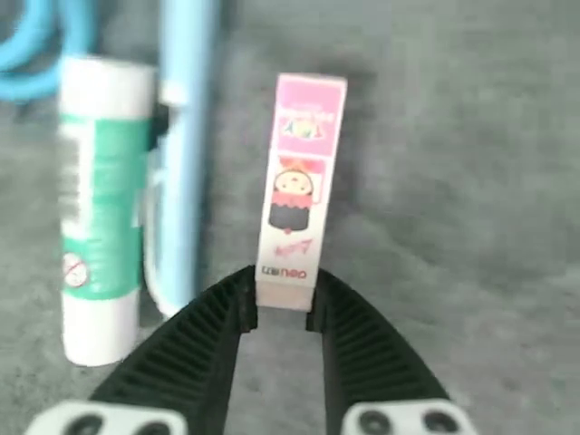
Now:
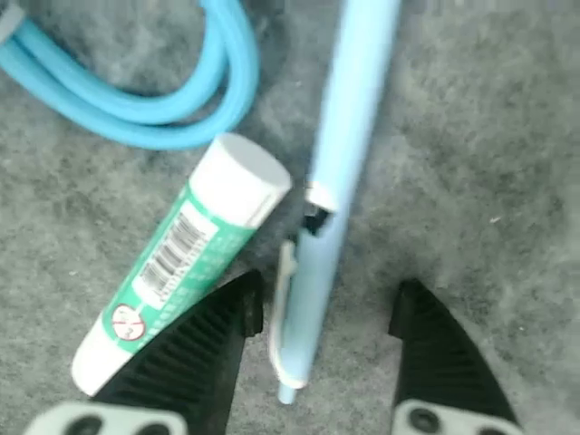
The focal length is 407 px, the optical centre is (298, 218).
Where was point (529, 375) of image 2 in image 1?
[448, 283]
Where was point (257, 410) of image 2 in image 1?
hidden
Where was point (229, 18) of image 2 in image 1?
out of view
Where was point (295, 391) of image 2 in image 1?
hidden
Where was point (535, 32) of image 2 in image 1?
out of view
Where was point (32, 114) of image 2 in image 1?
out of view
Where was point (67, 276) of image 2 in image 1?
out of view
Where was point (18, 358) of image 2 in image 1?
out of view
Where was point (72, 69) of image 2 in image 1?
out of view
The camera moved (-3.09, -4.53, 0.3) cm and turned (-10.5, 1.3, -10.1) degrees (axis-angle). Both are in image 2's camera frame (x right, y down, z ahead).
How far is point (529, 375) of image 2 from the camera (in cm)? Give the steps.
Match in image 1: (448, 283)
Lens distortion: small
Corrected for the turn = (448, 283) rotated by (10.5, -1.3, 10.1) degrees = (428, 232)
Disparity in y = 232 - 375 = -143 px
Pixels from centre = 232 - 218 = 14 px
Depth = (focal length · move down - pixels from centre · move ahead) / disparity = (407 · (-4.53) - 14 · 0.3) / (-143) = (-1843.71 - 4.2) / (-143) = -1847.91 / (-143) = 12.9 cm
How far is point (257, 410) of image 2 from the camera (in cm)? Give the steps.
Match in image 1: hidden, so can't triangulate
Depth ≈ 14.3 cm
